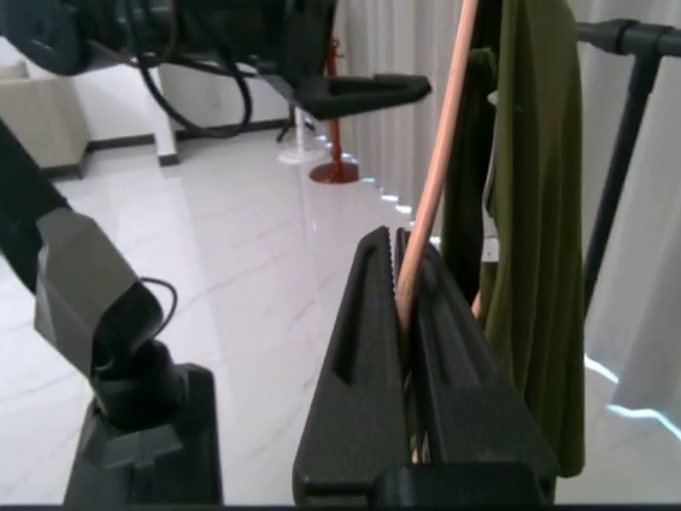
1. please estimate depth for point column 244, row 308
1.94 m
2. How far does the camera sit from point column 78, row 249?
0.44 m
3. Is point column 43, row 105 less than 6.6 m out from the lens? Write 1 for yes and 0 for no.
1
